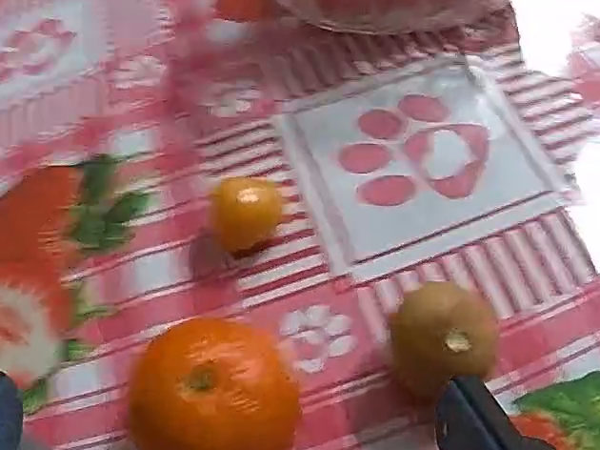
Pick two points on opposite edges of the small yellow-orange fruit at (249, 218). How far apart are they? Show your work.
Actual size ≈ 2.1 cm
Edge pixels: (208, 216), (283, 220)
Size in the image = √((283 − 208)² + (220 − 216)²) = 75 px
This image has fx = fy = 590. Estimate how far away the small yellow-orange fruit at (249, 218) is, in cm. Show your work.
Distance from the camera = focal length × actual size / size in the image = 590 × 2.1 / 75 = 16.5 cm
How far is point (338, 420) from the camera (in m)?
0.14
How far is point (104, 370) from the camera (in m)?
0.16
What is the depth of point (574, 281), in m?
0.14
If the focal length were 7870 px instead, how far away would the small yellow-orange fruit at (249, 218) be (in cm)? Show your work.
Distance from the camera = focal length × actual size / size in the image = 7870 × 2.1 / 75 = 220.4 cm
